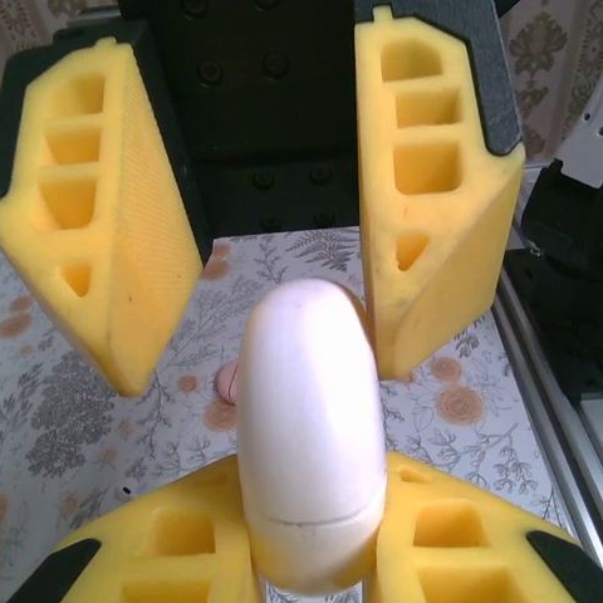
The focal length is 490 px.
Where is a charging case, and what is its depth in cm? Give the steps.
Position in the image: (312, 416)
Edge pixels: (239, 441), (383, 431)
Apparent span = √((383 - 239)² + (441 - 431)²) = 144 px
True span ≈ 1.9 cm
Distance from the camera = focal length · true span / apparent span = 490 · 1.9 / 144 = 6.5 cm
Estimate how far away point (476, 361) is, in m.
0.444
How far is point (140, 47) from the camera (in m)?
0.099
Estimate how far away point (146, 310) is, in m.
0.086
